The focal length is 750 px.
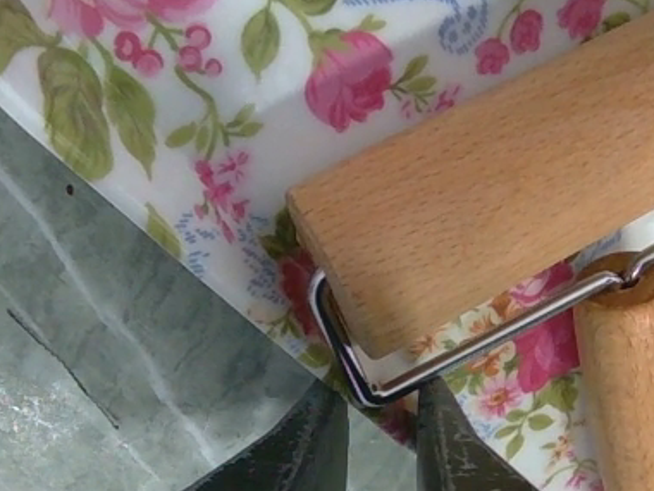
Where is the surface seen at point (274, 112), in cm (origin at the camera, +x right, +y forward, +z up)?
(-0.8, 12.0, 2.1)

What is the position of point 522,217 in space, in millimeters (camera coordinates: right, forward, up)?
(29, 109, 4)

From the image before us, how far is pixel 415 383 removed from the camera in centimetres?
13.5

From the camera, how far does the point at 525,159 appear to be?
109 millimetres

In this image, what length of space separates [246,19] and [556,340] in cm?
9.4

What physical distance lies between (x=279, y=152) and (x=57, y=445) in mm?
66

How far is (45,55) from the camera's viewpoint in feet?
0.35

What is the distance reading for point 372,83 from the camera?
0.405ft

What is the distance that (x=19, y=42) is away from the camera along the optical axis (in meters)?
0.10

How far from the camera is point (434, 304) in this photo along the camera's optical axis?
0.11 meters

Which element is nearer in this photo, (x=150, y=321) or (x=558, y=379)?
(x=150, y=321)

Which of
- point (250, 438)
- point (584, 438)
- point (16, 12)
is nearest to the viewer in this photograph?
point (16, 12)

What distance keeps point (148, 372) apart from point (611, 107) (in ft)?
0.30

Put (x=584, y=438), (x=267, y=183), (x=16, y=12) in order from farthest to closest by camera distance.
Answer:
(x=584, y=438) → (x=267, y=183) → (x=16, y=12)

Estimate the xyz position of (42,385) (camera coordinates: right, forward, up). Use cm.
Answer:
(-4.8, 13.0, -2.4)

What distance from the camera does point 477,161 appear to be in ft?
0.36

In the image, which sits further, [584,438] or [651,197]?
[584,438]

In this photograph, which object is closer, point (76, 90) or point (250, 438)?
point (76, 90)

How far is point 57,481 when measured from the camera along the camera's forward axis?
0.14 metres

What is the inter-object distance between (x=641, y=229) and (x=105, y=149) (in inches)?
3.97

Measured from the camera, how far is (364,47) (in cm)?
12.1

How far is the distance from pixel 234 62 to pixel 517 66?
50 millimetres
